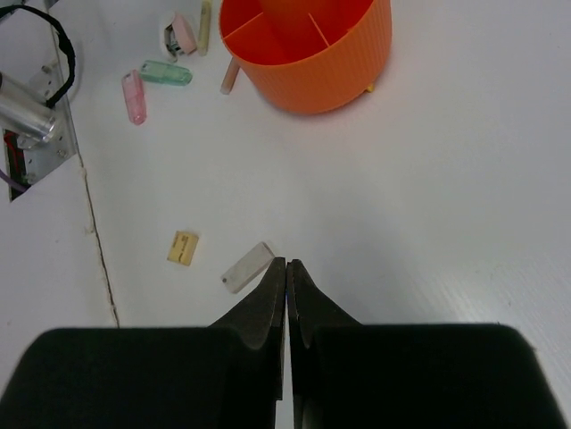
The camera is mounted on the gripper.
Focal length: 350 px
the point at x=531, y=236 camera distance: 265 millimetres
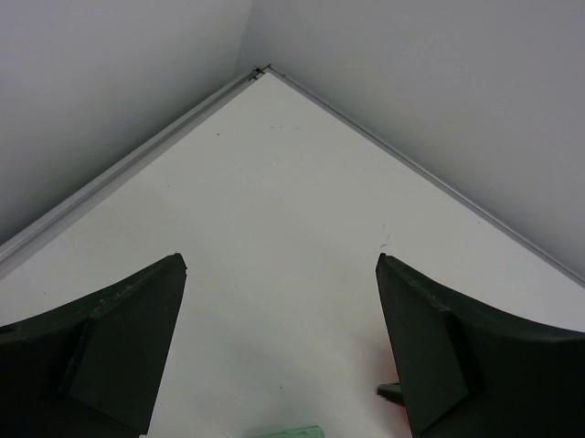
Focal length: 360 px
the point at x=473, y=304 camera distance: 91 millimetres
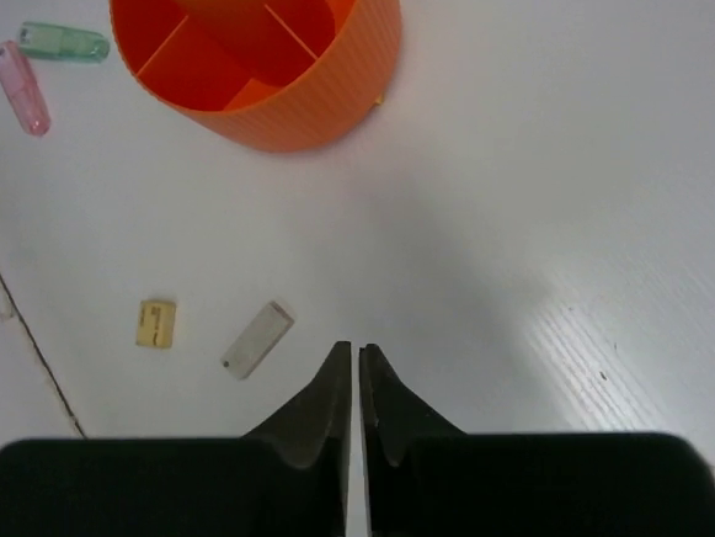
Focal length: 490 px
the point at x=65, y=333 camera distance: 375 millimetres
